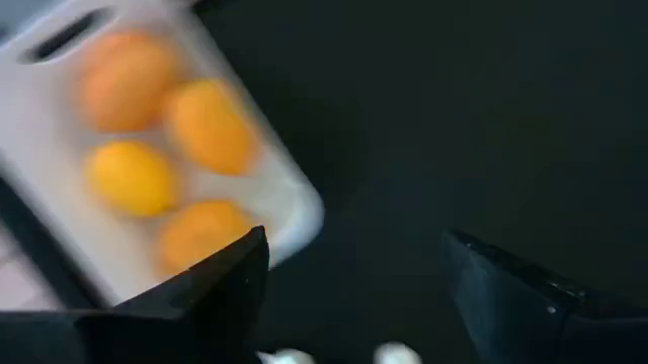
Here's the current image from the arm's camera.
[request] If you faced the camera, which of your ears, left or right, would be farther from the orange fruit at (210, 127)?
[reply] left
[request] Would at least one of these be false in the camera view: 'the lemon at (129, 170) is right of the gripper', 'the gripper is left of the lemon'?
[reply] yes
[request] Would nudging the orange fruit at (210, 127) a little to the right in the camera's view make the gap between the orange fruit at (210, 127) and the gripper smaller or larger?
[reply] smaller
